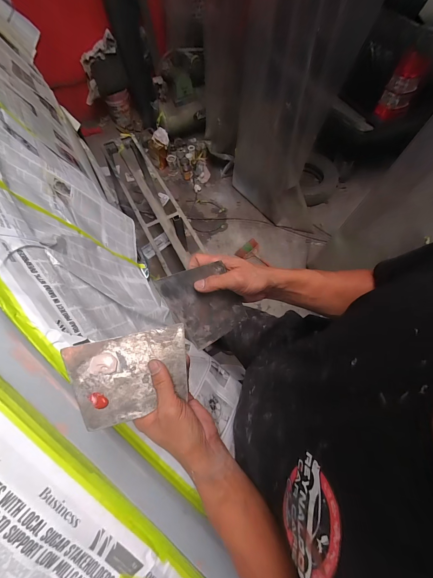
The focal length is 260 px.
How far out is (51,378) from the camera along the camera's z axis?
341 mm

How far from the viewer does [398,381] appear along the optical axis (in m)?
0.200

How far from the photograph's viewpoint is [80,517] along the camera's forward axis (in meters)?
0.333

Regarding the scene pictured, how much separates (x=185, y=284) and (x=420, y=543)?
313 mm

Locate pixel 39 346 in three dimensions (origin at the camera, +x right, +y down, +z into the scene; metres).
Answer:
(-0.252, 0.081, 0.354)

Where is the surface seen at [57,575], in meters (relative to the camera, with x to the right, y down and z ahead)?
(-0.210, 0.376, 0.318)

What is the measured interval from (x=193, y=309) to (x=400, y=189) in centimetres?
204.9

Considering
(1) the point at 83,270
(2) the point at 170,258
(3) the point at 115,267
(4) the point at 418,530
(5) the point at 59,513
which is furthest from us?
(2) the point at 170,258

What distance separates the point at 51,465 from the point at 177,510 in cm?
21.0

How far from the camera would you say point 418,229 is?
78.19 inches

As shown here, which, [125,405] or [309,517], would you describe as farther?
[125,405]

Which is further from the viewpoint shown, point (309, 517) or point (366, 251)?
point (366, 251)

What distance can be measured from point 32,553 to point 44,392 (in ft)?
0.652

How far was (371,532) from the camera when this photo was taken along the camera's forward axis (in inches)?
6.42

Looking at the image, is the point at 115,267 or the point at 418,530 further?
the point at 115,267

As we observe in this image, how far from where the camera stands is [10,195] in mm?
494

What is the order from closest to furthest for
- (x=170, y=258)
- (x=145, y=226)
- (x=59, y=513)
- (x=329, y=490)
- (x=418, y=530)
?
1. (x=418, y=530)
2. (x=329, y=490)
3. (x=59, y=513)
4. (x=145, y=226)
5. (x=170, y=258)

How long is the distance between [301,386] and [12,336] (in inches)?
14.84

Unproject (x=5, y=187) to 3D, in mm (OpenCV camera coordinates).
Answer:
(-414, -197, 495)

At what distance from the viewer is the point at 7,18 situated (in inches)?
64.75

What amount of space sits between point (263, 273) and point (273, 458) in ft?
0.740

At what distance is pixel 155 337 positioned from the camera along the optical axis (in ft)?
1.056

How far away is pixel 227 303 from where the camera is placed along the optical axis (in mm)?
403
